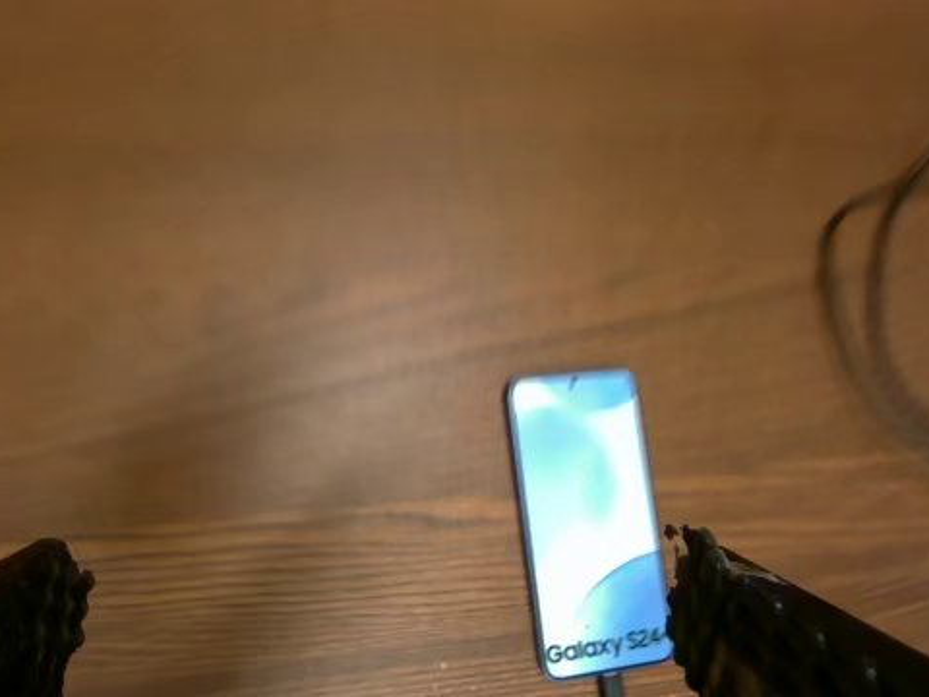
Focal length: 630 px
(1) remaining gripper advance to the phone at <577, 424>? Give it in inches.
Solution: About 8.7 inches, forward only.
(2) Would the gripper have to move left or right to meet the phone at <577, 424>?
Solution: For the phone at <577, 424>, it's right.
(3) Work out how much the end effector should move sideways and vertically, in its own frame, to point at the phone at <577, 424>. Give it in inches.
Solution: Go 4.2 inches to the right and 4.6 inches down.
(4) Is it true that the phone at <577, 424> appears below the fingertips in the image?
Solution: No.
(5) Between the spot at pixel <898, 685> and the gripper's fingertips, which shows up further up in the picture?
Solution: The gripper's fingertips are further up in the picture.
